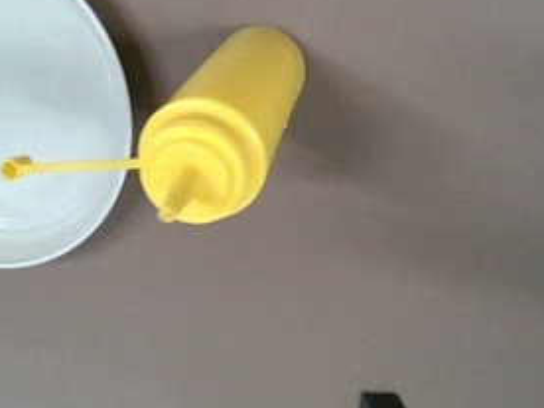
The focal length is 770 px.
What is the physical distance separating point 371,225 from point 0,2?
0.236 meters

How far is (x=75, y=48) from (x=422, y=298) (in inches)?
9.21

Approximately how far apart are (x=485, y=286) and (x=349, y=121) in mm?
116

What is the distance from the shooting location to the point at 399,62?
0.383m

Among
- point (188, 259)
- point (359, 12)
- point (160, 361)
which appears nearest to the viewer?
point (359, 12)

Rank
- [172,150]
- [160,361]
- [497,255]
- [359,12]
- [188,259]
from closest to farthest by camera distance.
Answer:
[172,150], [359,12], [497,255], [188,259], [160,361]

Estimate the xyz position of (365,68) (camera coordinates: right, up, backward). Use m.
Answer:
(0.047, 0.069, -0.387)

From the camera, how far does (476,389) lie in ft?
1.486

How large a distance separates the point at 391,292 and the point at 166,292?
132 mm

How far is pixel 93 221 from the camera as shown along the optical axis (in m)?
0.424

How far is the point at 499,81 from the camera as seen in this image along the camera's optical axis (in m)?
0.379

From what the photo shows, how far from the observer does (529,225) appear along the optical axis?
1.334ft

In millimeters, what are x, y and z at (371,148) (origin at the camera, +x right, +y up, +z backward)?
(51, 29, -404)

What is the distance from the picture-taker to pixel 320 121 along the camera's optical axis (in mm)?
403

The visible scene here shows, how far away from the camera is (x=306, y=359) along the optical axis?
0.466m

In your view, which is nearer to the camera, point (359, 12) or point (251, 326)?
point (359, 12)

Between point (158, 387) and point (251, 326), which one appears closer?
point (251, 326)

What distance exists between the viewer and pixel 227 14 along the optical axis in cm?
38.9

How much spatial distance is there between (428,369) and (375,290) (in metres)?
0.057

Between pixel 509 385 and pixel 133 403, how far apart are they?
0.230m

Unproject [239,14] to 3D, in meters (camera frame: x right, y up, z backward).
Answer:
(-0.017, 0.098, -0.388)

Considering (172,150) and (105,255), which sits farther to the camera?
(105,255)

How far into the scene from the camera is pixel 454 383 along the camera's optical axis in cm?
45.3
